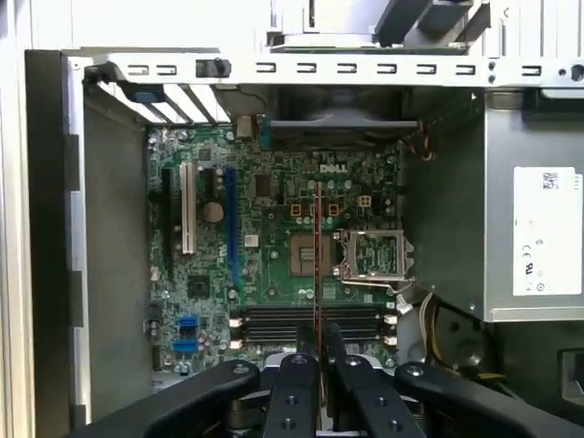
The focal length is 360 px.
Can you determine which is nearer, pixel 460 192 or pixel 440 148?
pixel 460 192

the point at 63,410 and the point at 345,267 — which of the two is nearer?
the point at 63,410

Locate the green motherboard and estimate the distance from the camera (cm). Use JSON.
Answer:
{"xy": [274, 229], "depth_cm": 35.6}

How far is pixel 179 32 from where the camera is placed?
0.358m

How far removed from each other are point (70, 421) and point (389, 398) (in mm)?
198

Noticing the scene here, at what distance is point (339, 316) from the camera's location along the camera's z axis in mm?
355

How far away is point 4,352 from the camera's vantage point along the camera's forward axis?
358mm

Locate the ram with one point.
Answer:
[317, 265]

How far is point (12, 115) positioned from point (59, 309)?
266 millimetres

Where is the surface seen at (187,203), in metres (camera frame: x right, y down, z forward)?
(-0.099, -0.019, 0.341)

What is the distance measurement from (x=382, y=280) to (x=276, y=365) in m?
0.256

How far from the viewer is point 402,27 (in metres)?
0.335

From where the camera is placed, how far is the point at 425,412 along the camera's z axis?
0.333 feet

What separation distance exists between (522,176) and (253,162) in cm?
22.7

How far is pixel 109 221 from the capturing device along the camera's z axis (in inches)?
11.19

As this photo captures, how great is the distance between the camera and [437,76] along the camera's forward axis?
0.646 ft

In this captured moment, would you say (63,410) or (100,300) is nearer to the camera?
(63,410)

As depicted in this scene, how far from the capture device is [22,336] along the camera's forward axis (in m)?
0.359

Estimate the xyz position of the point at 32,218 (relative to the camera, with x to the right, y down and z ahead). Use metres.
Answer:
(-0.144, -0.003, 0.197)
